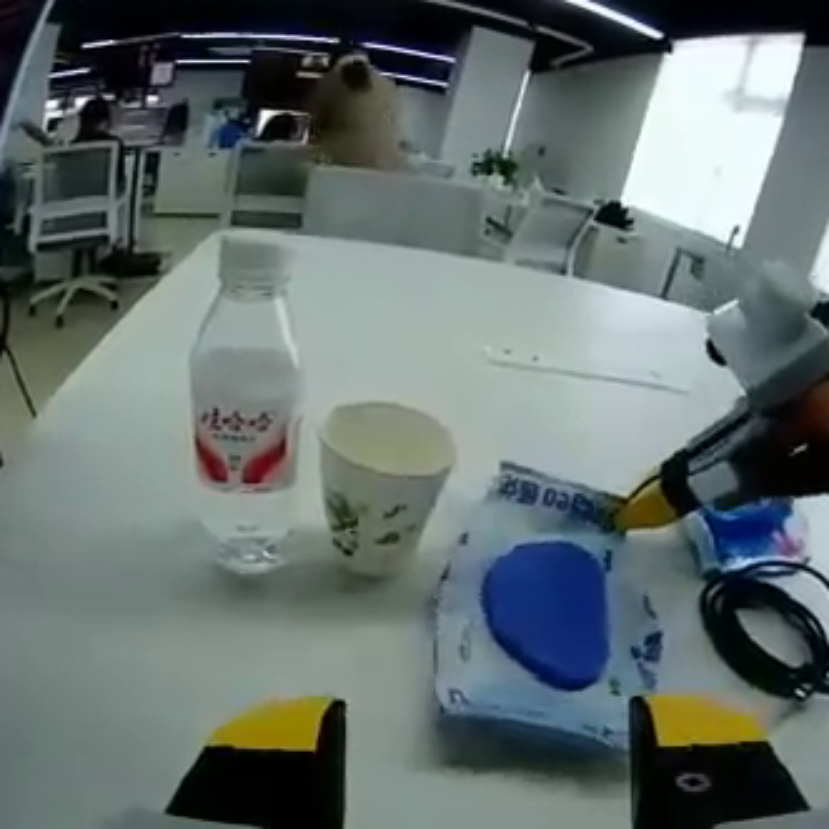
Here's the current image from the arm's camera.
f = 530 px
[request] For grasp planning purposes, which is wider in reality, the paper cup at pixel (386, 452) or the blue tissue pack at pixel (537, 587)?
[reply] The blue tissue pack.
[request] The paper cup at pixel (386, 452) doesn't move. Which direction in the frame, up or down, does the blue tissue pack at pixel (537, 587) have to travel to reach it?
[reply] Up.
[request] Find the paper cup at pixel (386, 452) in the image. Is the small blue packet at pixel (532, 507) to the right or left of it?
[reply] Right.
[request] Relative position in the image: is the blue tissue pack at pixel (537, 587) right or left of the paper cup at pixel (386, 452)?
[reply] Right.
